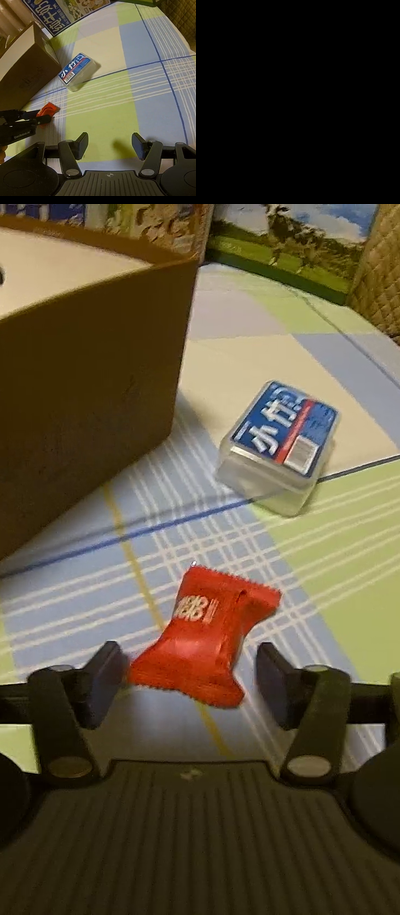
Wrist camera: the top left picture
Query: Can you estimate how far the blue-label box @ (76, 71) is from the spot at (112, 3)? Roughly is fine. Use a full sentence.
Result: The vector from the spot at (112, 3) to the blue-label box @ (76, 71) has a length of 0.39 m.
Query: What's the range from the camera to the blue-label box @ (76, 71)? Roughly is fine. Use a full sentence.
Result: From the lens, the blue-label box @ (76, 71) is about 0.28 m away.
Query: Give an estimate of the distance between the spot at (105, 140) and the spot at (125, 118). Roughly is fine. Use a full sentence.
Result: Between the spot at (105, 140) and the spot at (125, 118), the distance is 0.05 m.
